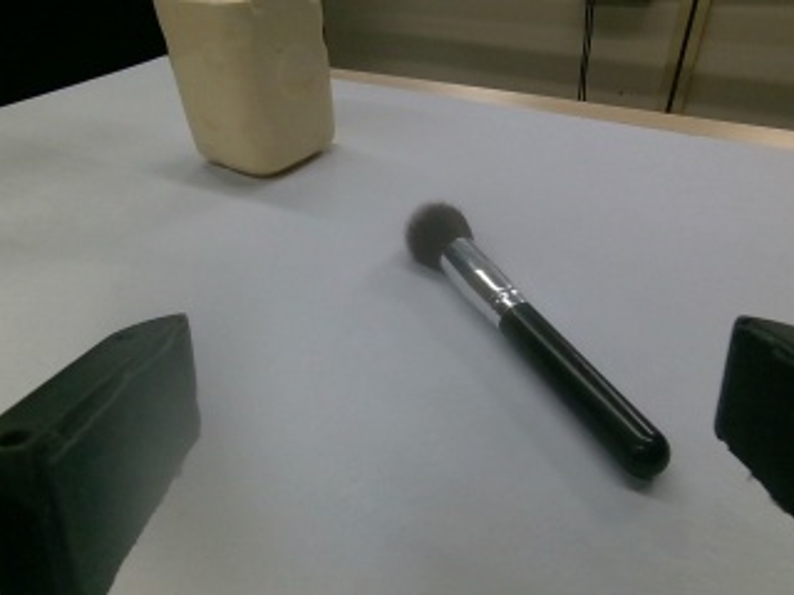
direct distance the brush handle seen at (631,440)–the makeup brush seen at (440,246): 12cm.
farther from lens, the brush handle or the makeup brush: The makeup brush.
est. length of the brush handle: 8cm.
